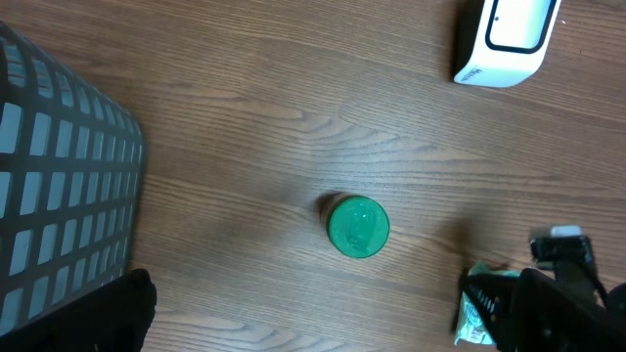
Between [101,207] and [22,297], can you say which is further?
[101,207]

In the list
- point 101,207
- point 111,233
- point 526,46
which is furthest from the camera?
point 526,46

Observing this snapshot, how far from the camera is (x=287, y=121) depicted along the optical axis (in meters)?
0.41

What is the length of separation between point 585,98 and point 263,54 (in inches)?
17.90

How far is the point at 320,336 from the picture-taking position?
0.42 meters

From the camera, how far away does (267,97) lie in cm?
41.3

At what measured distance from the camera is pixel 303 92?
41.6cm

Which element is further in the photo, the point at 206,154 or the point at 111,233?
the point at 206,154

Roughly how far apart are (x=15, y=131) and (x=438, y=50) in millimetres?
446

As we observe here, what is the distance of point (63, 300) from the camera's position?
0.24 m

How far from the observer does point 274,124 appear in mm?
413

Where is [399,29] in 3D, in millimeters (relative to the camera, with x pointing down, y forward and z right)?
(-199, 427, 115)

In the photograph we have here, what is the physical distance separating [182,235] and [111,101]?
180mm

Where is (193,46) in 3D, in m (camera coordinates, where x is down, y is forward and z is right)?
(-0.168, 0.406, -0.156)

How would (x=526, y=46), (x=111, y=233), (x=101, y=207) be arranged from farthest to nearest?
(x=526, y=46) → (x=111, y=233) → (x=101, y=207)

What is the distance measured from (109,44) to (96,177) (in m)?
0.23

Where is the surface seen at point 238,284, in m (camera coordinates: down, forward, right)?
(0.138, 0.409, -0.099)

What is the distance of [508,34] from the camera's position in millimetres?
365

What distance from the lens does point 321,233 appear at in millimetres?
417

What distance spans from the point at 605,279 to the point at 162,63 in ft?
2.21

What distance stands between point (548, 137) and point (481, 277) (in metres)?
0.23

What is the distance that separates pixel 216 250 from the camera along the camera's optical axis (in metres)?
0.41
